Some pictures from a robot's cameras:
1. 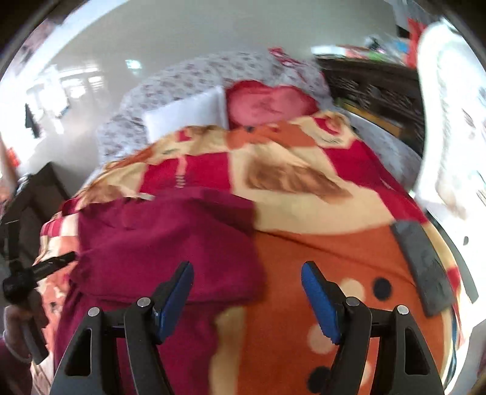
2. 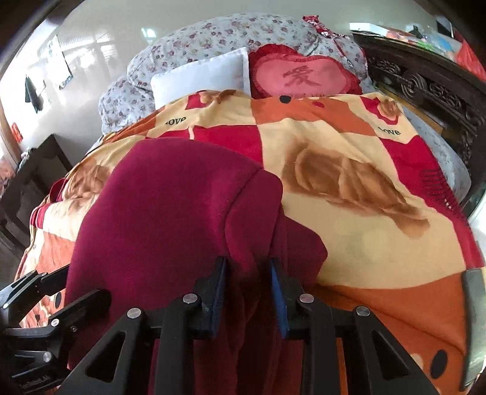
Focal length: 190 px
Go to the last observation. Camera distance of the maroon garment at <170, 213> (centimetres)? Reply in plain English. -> It's 11.9 cm away.
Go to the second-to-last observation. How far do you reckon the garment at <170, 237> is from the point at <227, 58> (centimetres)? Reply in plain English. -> About 93.0 cm.
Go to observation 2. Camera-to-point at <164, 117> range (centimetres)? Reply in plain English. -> The depth is 38.1 cm.
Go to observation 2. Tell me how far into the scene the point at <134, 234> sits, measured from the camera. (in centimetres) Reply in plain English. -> Roughly 11.4 cm from the viewpoint.
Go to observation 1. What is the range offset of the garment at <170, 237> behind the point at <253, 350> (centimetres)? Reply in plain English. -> Depth difference is 6.5 cm.
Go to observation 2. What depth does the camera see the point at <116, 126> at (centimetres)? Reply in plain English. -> I'd estimate 70.9 cm.
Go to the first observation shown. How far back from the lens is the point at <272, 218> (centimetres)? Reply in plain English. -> I'd say 27.3 cm.
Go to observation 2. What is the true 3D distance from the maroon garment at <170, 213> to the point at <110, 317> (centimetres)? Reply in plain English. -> Best guess: 9.0 cm.
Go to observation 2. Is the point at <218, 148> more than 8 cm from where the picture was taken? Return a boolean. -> True
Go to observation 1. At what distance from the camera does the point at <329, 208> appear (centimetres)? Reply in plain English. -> 27.3 cm from the camera.
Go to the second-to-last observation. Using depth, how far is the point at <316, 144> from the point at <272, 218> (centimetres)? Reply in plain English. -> Roughly 29.9 cm.
